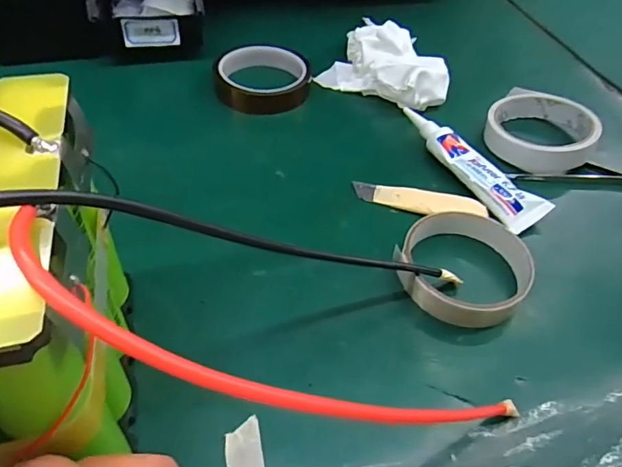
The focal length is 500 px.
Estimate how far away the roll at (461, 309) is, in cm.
33.1
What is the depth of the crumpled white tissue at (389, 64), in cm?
47.4
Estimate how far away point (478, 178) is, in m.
0.393
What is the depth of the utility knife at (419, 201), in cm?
37.7
